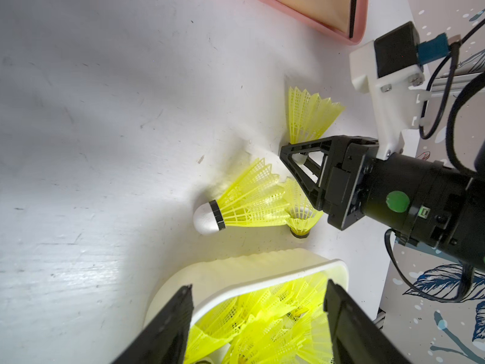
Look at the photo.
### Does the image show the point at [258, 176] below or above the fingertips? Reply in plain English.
In the image, the point at [258, 176] is above the fingertips.

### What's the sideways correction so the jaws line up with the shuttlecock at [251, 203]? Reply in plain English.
In the left-right direction, the shuttlecock at [251, 203] is displaced from the claw by 9 millimeters to the left.

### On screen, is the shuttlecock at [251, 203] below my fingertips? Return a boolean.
False.

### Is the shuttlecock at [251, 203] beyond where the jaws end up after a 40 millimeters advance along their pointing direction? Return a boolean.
True

